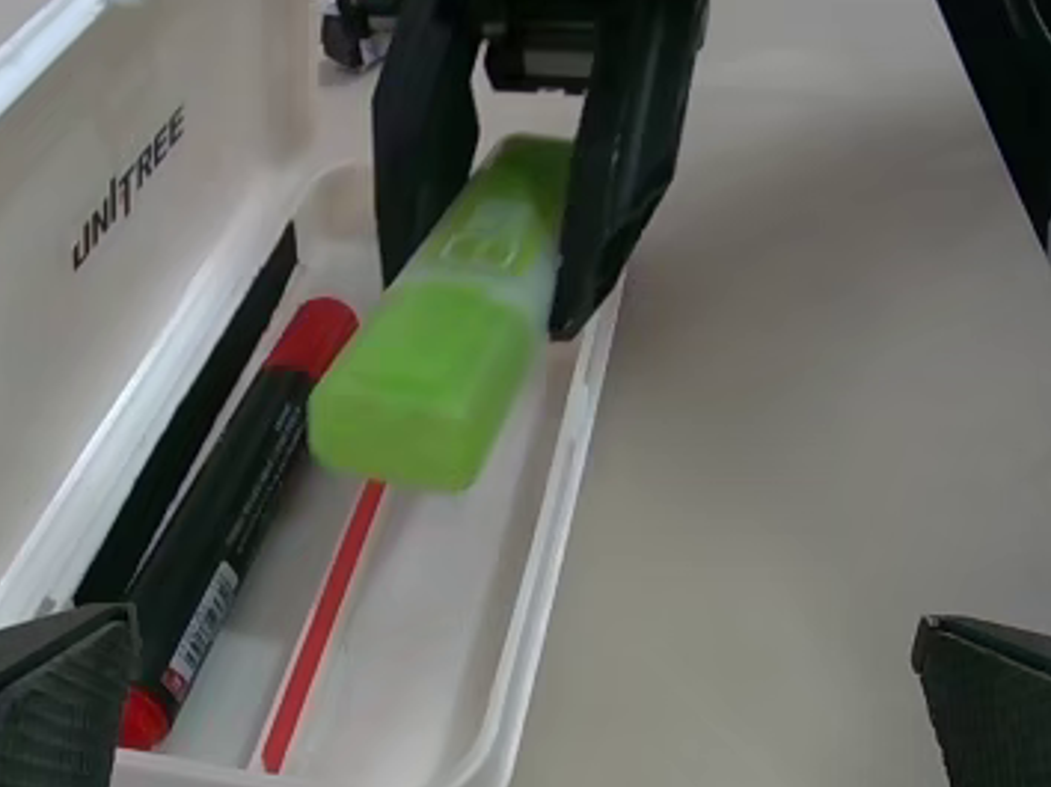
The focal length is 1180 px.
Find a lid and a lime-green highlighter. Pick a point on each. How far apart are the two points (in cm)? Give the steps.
Lid: at (7, 307), depth ≈ 18.7 cm
Lime-green highlighter: at (414, 399), depth ≈ 17.9 cm
Offset in the image plane ≈ 6.7 cm
Depth offset = 18.7 - 17.9 = 0.8 cm
Total distance = √(offset in the image plane² + depth offset²) = √(6.7² + 0.8²) = 6.7 cm
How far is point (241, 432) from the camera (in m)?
0.235
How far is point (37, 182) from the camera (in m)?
0.183
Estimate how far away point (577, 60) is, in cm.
24.0
